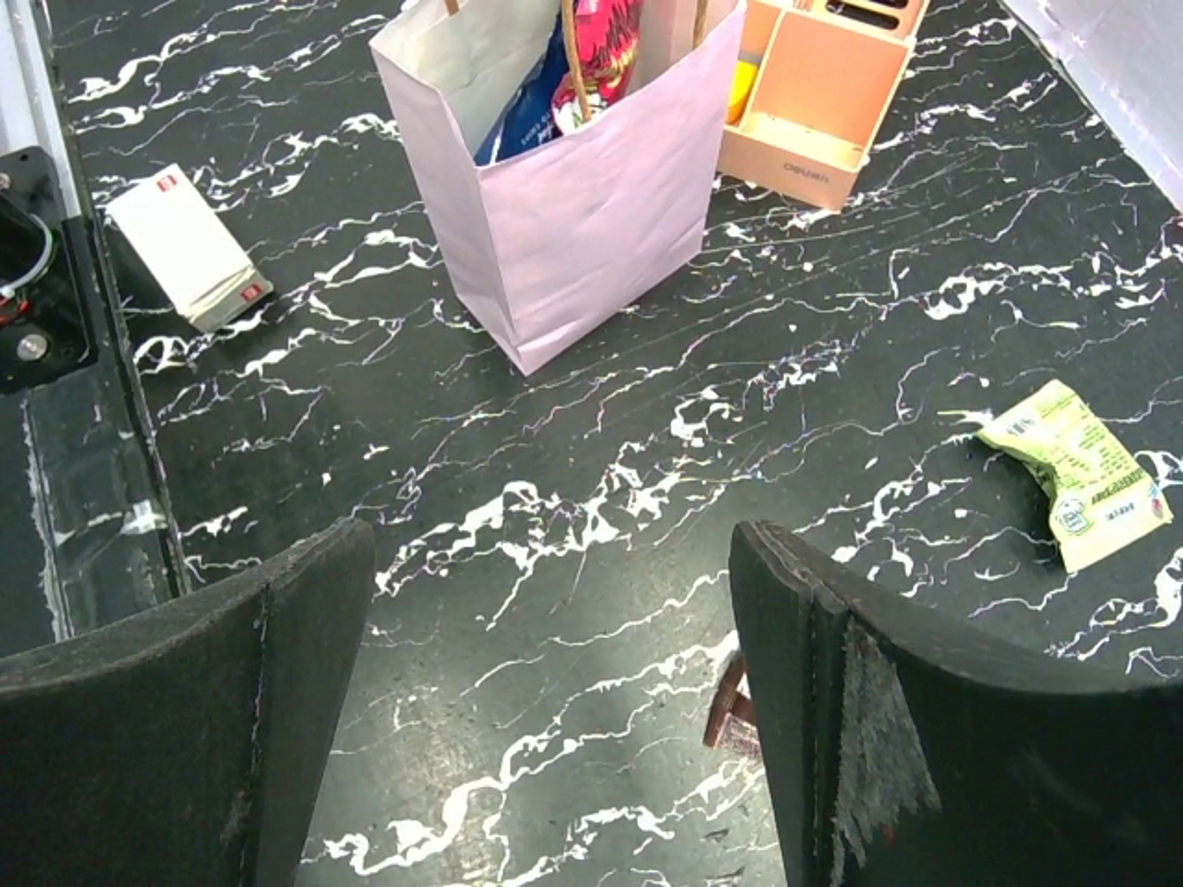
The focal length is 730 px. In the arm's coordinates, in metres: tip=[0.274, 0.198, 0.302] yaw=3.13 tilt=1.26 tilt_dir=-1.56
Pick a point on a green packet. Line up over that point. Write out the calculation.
Green packet: pixel (1106, 503)
Going straight down, the gripper lands at: (591, 662)
Offset right in the image: about 0.299 m
Offset up in the image: about 0.082 m
Image right, in the arm's axes = (cos(yaw), sin(yaw)) = (cos(3.13), sin(3.13)) = (-1.000, 0.012)
Image up, in the arm's axes = (-sin(yaw), cos(yaw)) = (-0.012, -1.000)
Move = offset right * image right + offset up * image up = 0.299 * (-1.000, 0.012) + 0.082 * (-0.012, -1.000) = (-0.300, -0.078) m
New position = tip + move = (0.274, 0.198) + (-0.300, -0.078) = (-0.026, 0.120) m
Distance to move = sqrt((-0.300)^2 + (-0.078)^2) = 0.310 m
Lined up to begin with (within 0.02 m)? 0.310 >= 0.02, so no
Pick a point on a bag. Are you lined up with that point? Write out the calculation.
Bag: pixel (561, 231)
Going straight down, the gripper lands at: (591, 662)
Offset right in the image: about -0.009 m
Offset up in the image: about 0.186 m
Image right, in the arm's axes = (cos(yaw), sin(yaw)) = (cos(3.13), sin(3.13)) = (-1.000, 0.012)
Image up, in the arm's axes = (-sin(yaw), cos(yaw)) = (-0.012, -1.000)
Move = offset right * image right + offset up * image up = -0.009 * (-1.000, 0.012) + 0.186 * (-0.012, -1.000) = (0.007, -0.186) m
New position = tip + move = (0.274, 0.198) + (0.007, -0.186) = (0.281, 0.012) m
Distance to move = sqrt(0.007^2 + (-0.186)^2) = 0.186 m
Lined up (within 0.02 m)? 0.186 >= 0.02, so no
